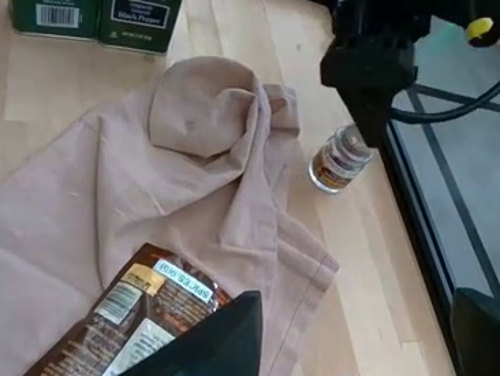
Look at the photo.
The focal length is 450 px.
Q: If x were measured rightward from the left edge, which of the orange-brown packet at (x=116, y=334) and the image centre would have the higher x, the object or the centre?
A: the centre
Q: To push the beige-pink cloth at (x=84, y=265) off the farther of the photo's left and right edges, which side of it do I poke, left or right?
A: left
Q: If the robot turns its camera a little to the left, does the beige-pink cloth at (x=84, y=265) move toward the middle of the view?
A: yes
